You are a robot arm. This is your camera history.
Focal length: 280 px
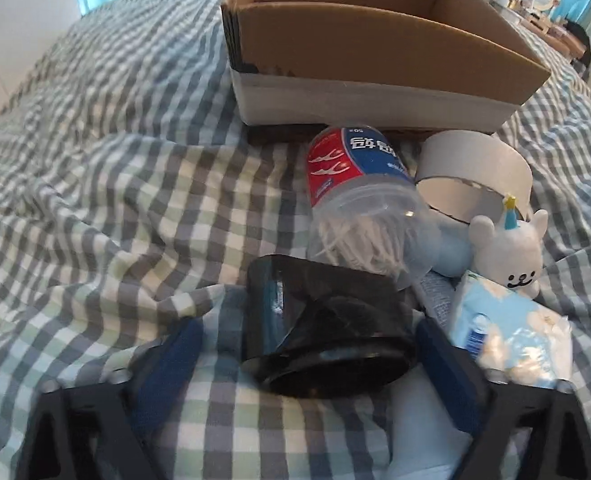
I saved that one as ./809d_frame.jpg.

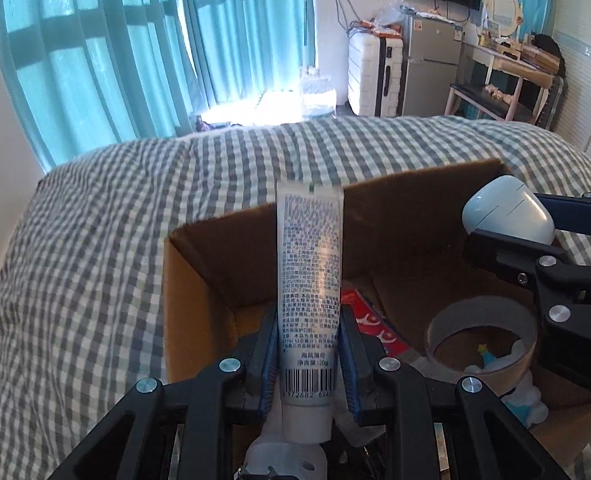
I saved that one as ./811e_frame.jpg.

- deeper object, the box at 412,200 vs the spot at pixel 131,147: the spot at pixel 131,147
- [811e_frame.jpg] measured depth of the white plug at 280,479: 84 mm
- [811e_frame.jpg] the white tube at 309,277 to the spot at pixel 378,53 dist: 1712 mm
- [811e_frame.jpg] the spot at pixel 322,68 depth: 1766 mm
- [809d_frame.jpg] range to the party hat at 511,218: 103 mm
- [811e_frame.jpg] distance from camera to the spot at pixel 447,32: 1179 mm
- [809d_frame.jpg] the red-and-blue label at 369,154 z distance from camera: 128 mm
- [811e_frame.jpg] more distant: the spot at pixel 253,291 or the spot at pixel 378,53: the spot at pixel 378,53
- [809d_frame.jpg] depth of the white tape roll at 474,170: 113 mm
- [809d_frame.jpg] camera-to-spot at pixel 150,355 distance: 76 mm
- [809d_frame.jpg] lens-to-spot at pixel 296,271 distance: 97 mm
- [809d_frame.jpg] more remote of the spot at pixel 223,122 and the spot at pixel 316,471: the spot at pixel 223,122
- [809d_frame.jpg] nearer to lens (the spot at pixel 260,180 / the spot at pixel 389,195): the spot at pixel 389,195
